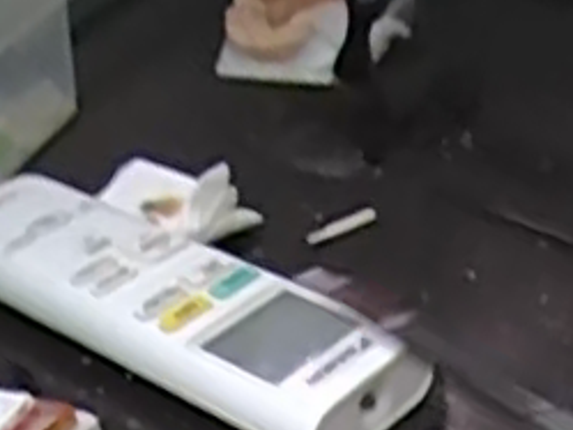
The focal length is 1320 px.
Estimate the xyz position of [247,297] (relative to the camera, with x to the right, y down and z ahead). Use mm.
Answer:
(-11, 23, 365)

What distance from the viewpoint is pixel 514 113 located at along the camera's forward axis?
694mm

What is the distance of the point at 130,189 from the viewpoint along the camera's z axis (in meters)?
0.451

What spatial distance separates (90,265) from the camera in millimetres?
389

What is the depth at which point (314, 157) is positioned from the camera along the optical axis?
0.607m

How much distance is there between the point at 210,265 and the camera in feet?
1.242

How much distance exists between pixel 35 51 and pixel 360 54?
0.144 metres

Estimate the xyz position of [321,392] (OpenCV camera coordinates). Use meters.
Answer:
(0.009, 0.044, 0.328)

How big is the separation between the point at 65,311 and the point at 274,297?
0.208ft

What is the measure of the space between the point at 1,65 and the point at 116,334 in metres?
0.257

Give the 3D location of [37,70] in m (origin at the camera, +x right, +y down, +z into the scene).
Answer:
(-0.109, -0.064, 0.588)

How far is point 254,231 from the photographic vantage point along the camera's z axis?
0.442 m

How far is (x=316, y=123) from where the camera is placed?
59.4 centimetres

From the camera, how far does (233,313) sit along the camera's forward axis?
0.361 meters

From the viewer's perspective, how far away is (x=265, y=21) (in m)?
0.583
